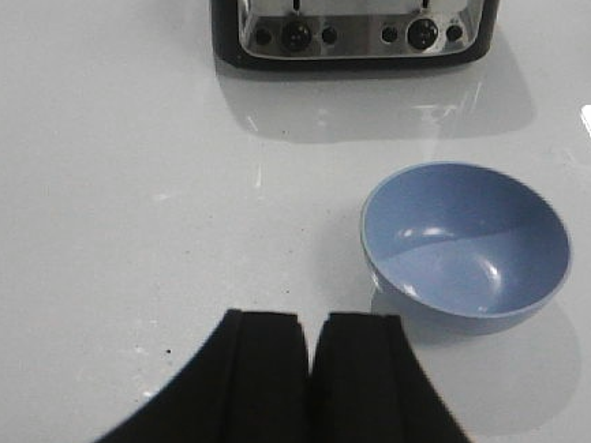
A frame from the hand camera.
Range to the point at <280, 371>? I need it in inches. 3.8
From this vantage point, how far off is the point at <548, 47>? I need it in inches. 26.5
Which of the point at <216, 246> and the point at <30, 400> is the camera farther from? point at <216, 246>
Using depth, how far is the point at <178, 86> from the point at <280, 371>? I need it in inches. 22.0
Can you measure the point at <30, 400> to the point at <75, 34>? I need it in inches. 16.1
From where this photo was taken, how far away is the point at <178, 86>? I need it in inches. 24.6
